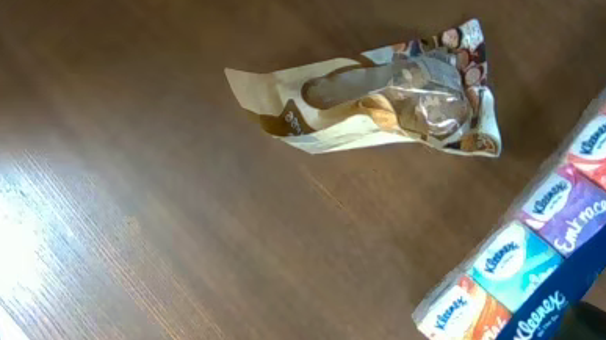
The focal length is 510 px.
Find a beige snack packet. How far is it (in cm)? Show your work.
Position in the image: (400, 93)
Edges: (267, 131), (488, 87)
Span in the image = √((488 − 267)² + (131 − 87)²) = 225 px
Real span ≈ 17.5 cm
Distance from the camera = focal length × real span ÷ span in the image = 510 × 17.5 ÷ 225 = 39.7 cm
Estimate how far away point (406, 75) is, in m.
0.40
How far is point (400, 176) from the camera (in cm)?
43.3
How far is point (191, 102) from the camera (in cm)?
46.6
